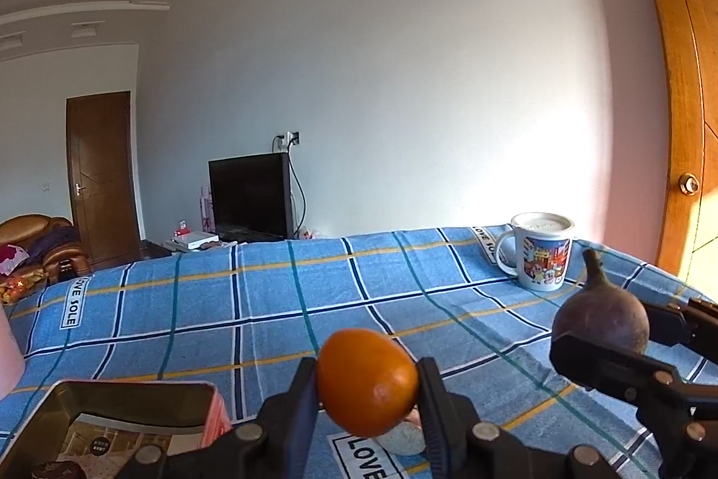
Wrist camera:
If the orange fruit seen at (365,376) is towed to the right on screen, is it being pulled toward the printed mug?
yes
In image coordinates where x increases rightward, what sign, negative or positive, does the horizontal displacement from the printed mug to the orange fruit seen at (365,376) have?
negative
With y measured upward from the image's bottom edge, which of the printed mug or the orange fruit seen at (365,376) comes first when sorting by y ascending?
the orange fruit
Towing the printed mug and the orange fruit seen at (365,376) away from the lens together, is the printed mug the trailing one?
no
